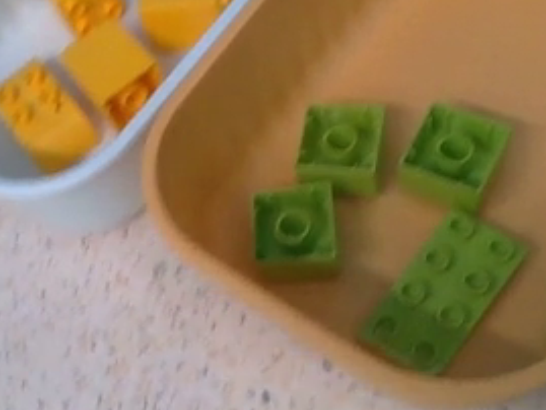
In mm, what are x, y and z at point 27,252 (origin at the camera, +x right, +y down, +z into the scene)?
(-113, 22, 354)

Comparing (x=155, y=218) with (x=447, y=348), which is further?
(x=447, y=348)

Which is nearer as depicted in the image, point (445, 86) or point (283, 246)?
point (283, 246)

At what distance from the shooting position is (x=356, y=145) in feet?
1.080

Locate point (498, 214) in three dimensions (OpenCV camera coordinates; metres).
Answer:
(0.086, 0.004, 0.330)

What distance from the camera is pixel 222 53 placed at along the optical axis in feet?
1.011

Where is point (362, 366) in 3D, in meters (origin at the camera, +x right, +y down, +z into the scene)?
(0.026, 0.048, 0.244)

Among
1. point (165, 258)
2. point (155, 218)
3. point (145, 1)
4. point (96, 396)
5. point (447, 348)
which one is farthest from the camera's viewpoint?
point (145, 1)

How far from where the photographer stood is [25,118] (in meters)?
0.360

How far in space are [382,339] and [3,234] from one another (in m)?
0.180

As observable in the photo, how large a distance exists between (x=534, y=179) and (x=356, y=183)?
0.070 m

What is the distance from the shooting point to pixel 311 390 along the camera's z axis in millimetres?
310

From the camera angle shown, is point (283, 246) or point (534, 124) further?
point (534, 124)

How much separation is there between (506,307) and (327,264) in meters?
0.066

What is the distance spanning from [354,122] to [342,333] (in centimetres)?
8.8

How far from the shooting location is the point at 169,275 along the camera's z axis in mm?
340

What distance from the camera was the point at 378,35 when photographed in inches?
14.88

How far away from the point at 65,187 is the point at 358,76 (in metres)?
0.147

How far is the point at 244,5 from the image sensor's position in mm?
317

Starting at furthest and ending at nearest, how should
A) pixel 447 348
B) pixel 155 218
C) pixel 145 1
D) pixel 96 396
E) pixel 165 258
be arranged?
1. pixel 145 1
2. pixel 165 258
3. pixel 96 396
4. pixel 447 348
5. pixel 155 218

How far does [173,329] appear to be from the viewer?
0.328 m

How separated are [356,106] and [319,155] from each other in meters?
0.025

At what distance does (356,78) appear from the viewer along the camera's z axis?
0.370 meters
